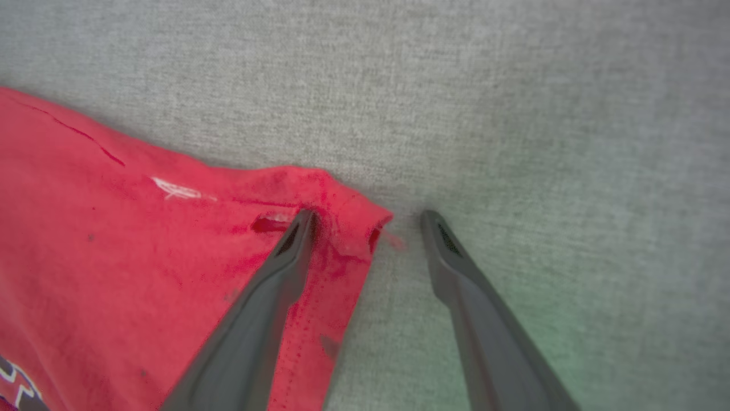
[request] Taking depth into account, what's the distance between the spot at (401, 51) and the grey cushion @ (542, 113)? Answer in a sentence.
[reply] From the spot at (401, 51) to the grey cushion @ (542, 113) it is 4.6 cm.
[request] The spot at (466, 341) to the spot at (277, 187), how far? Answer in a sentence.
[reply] The vector from the spot at (466, 341) to the spot at (277, 187) has a length of 7.5 cm.
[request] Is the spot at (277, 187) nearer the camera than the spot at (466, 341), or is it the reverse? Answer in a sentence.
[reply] Of the spot at (466, 341) and the spot at (277, 187), the one nearer the lens is the spot at (466, 341).
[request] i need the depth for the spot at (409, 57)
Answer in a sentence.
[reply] The spot at (409, 57) appears at a camera distance of 8.7 cm.
